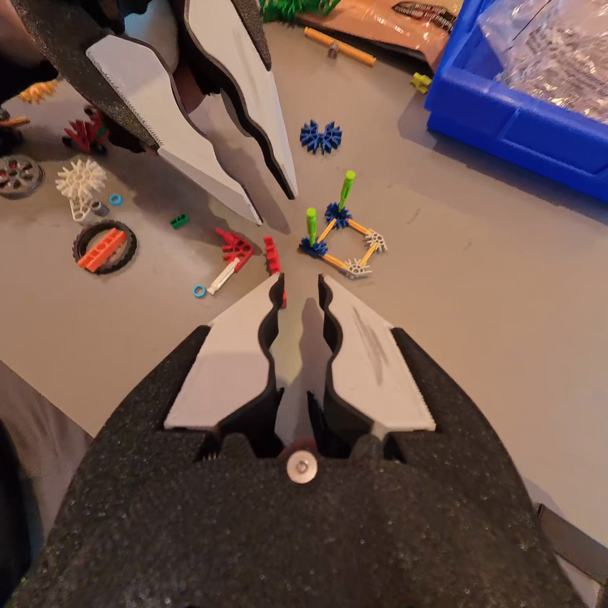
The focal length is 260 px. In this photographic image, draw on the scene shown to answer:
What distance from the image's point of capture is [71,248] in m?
0.203

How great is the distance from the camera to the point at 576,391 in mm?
171

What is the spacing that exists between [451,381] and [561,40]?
295 millimetres

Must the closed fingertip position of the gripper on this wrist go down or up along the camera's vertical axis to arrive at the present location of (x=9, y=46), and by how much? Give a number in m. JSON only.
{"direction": "up", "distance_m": 0.142}

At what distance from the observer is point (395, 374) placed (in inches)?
3.02

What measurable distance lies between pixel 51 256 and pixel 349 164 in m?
0.256

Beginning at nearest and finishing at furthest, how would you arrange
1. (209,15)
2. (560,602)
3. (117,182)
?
(560,602) → (209,15) → (117,182)

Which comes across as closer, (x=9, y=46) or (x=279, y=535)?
(x=279, y=535)

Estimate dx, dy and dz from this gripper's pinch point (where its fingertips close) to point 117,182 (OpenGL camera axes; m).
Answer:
(-0.162, 0.090, -0.068)

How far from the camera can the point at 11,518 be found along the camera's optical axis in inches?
9.31

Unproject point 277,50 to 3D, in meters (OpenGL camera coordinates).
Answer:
(-0.028, 0.268, -0.269)

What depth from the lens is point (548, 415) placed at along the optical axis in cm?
16.7

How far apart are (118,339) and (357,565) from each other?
0.201 m

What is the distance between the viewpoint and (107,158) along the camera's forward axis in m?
0.228

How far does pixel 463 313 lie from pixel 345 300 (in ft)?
0.415

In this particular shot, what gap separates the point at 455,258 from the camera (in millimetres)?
200

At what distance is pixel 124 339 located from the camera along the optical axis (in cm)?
18.2

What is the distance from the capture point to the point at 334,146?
0.752 feet

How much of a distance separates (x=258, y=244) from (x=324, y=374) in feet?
0.368

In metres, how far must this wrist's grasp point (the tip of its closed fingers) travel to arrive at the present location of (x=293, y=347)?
0.055

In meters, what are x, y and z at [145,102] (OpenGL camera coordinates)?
(-0.075, 0.095, -0.120)

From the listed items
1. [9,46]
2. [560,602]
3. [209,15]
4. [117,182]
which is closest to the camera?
[560,602]

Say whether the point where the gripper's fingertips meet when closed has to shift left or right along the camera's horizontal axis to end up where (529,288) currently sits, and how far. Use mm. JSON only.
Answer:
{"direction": "right", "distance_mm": 170}

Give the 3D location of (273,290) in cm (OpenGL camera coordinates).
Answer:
(-1.5, 0.6, -12.2)

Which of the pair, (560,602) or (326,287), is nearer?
(560,602)

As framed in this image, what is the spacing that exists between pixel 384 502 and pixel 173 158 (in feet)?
0.532
